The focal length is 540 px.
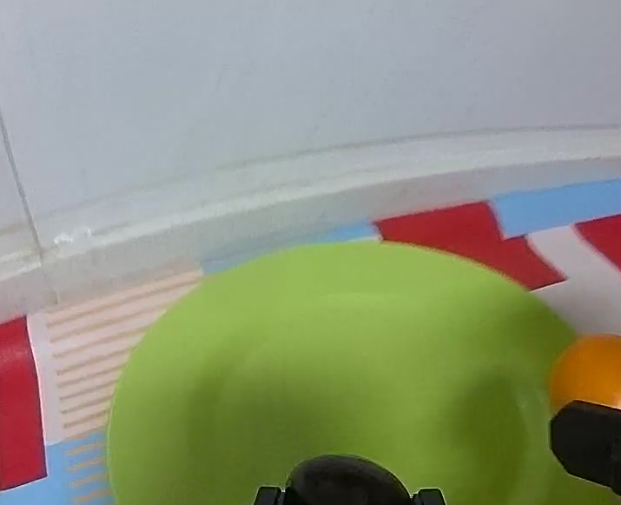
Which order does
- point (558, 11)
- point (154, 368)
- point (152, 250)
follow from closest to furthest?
point (154, 368), point (152, 250), point (558, 11)

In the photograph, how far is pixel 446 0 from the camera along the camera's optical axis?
0.28 metres

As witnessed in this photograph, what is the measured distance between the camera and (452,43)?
293mm

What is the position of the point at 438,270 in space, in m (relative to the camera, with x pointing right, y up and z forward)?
(0.067, -0.009, 0.278)

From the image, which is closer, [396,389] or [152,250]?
[396,389]

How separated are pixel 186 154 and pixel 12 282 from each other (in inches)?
4.51

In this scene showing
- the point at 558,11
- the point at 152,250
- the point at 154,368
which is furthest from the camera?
the point at 558,11

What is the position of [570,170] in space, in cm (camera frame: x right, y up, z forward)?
(19.0, 6.8, 36.3)

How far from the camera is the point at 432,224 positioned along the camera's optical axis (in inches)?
12.73

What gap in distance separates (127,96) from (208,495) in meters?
0.19

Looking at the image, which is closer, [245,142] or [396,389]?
[396,389]

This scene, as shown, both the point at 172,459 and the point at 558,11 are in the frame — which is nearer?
the point at 172,459

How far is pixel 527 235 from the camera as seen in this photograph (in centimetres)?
33.6

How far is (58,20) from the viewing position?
0.694 ft

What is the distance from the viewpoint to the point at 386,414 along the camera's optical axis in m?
0.22

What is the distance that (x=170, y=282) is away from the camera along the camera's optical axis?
0.28 metres

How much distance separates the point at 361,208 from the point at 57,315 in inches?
7.18

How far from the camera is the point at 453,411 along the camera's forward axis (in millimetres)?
217

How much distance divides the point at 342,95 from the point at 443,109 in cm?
7.0

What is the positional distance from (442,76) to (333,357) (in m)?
0.18

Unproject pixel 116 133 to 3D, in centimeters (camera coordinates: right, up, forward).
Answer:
(-9.7, 6.3, 25.4)

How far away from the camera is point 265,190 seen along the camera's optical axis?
0.987 feet

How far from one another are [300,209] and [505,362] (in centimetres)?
14.0
